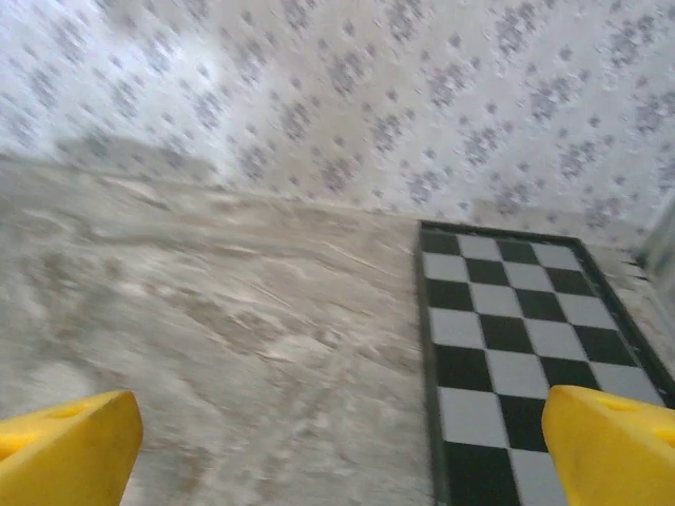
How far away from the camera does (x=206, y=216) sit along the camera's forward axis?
0.511 metres

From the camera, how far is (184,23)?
0.475 meters

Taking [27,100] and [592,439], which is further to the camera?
[27,100]

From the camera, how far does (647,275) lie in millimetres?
489

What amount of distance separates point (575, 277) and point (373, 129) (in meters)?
0.282

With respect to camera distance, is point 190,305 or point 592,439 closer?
point 592,439

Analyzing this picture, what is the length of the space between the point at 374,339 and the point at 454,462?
0.458ft

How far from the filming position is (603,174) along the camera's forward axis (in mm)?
501

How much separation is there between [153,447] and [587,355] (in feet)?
1.076

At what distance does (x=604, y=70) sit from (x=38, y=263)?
0.629m

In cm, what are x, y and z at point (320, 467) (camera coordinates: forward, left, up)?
(27.6, 1.3, -14.4)

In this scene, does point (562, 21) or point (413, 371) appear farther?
point (562, 21)

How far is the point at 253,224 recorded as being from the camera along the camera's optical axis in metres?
0.506

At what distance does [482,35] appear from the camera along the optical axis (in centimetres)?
43.6

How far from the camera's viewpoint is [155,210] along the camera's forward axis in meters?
0.513

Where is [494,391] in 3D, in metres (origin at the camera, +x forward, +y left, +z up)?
(0.287, -0.109, -0.097)

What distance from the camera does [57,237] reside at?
45.4 cm

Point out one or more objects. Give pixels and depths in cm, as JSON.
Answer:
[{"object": "chessboard", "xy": [528, 337], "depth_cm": 33.0}]
